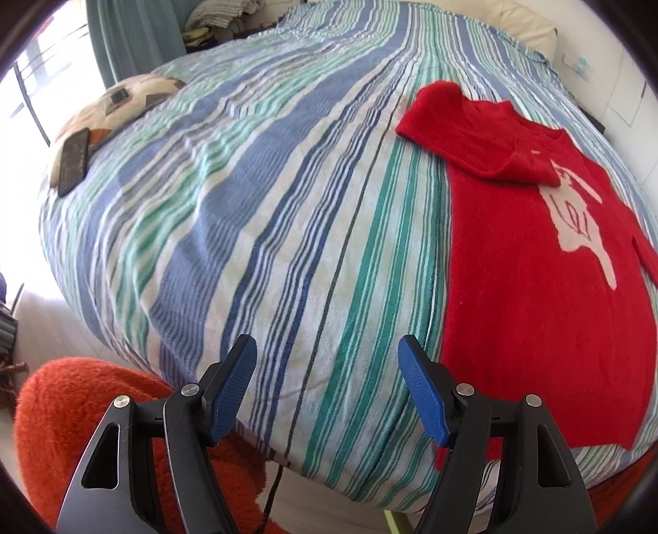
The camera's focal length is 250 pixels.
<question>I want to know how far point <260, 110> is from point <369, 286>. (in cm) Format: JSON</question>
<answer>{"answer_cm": 27.7}</answer>
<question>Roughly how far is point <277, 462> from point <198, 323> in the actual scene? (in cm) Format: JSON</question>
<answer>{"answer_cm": 11.6}</answer>
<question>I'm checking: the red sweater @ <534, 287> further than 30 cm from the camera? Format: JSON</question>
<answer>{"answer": false}</answer>
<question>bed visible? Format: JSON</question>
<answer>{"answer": true}</answer>
